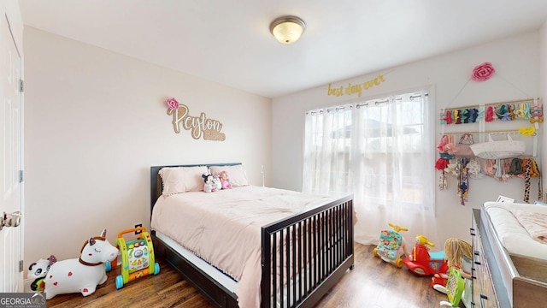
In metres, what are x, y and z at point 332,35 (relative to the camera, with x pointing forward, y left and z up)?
(2.04, -0.57, 1.15)

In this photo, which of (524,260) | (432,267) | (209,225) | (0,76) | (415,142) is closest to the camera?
(524,260)

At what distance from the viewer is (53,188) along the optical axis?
80.8 inches

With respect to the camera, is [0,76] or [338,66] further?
[338,66]

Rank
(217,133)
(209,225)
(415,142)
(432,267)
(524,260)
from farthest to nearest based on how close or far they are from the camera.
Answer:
(217,133), (415,142), (432,267), (209,225), (524,260)

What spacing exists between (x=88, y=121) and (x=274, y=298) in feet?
8.28

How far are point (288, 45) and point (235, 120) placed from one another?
174 centimetres

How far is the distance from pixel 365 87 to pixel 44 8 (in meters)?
3.43

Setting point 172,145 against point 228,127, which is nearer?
point 172,145

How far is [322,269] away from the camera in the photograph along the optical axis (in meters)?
1.78

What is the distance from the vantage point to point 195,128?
3119 mm

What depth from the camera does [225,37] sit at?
2.08 metres

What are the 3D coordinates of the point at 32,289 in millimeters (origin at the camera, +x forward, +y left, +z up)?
(1805, 2079, -1167)

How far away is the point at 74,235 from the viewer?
2170 millimetres

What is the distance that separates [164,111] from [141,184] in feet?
3.22

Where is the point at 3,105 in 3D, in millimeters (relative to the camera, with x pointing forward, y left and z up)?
(1177, 1514, 271)

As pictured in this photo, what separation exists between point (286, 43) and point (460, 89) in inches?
78.0

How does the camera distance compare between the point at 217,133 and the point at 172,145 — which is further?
the point at 217,133

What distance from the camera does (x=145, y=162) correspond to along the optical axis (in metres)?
2.65

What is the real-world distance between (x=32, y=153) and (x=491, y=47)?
4.60m

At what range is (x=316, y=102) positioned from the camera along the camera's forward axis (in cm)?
358

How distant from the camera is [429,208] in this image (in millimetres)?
2473

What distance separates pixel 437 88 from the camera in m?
2.45
